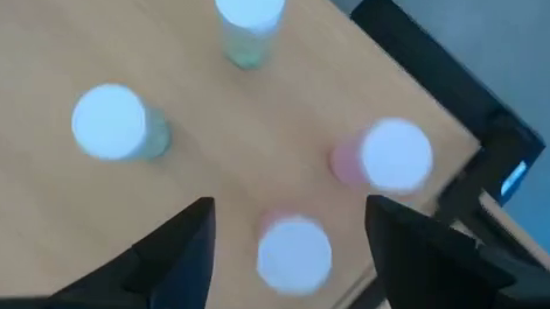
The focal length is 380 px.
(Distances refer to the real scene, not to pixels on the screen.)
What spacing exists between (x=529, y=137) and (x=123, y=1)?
0.213 metres

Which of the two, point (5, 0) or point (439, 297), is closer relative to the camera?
point (439, 297)

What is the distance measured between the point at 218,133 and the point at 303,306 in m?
0.098

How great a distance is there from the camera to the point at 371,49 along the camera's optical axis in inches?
7.94

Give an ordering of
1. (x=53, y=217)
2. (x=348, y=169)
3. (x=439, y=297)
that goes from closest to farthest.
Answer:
(x=439, y=297) → (x=348, y=169) → (x=53, y=217)

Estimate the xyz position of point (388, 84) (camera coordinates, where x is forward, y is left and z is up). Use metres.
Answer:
(0.202, -0.059, 0.037)

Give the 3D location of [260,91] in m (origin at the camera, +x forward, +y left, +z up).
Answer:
(0.197, 0.008, 0.033)

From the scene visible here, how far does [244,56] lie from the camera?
17.7 centimetres

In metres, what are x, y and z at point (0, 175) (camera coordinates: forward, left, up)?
(0.186, 0.140, -0.011)

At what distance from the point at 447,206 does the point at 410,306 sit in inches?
3.80

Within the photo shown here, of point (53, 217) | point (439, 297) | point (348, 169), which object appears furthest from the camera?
point (53, 217)

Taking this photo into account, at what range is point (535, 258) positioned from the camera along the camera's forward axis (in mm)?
340

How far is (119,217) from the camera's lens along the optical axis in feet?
0.621

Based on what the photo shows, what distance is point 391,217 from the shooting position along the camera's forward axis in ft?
0.305

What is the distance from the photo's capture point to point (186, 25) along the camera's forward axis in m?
0.195

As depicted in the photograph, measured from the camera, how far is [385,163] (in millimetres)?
137

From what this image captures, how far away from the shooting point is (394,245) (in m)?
0.093

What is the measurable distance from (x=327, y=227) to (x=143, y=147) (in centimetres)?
10.3

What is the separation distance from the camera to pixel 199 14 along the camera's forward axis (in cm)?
19.6

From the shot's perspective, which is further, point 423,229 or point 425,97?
point 425,97

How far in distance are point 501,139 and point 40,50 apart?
0.764 ft

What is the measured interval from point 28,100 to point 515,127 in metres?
0.242
